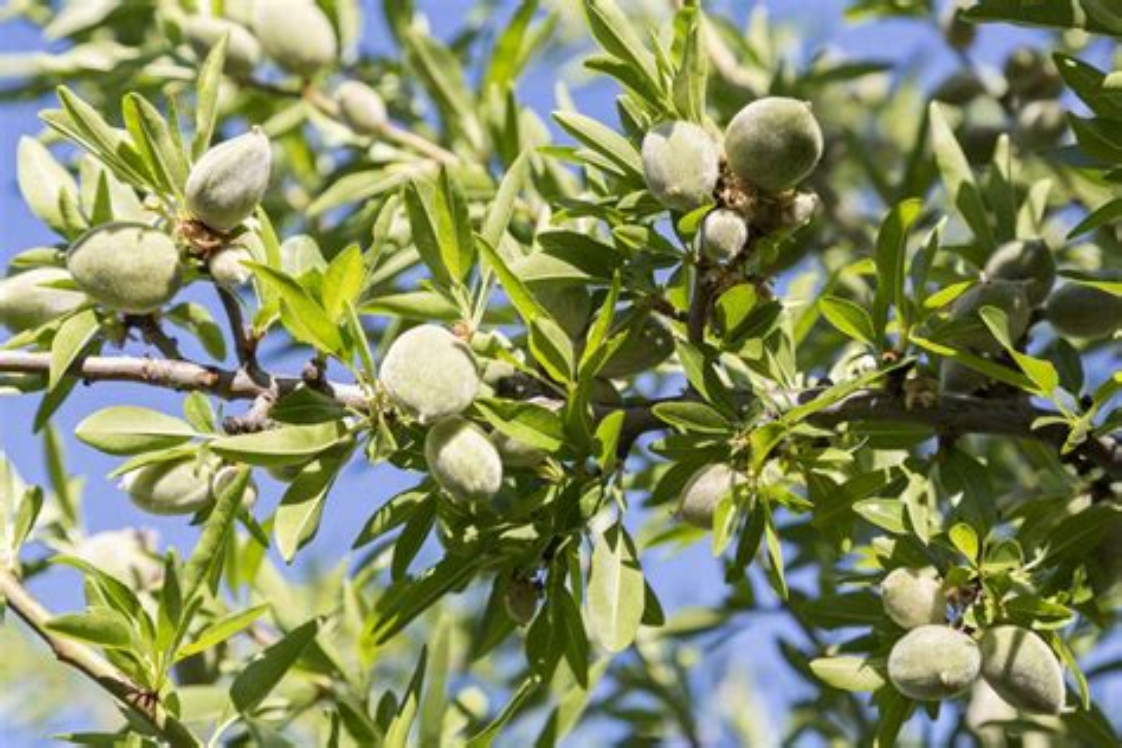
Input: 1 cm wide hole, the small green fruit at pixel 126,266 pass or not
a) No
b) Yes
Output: a)
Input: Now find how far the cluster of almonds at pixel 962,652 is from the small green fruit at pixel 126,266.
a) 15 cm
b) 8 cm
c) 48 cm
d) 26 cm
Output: d)
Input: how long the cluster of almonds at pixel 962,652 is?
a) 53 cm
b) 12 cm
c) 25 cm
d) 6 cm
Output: d)
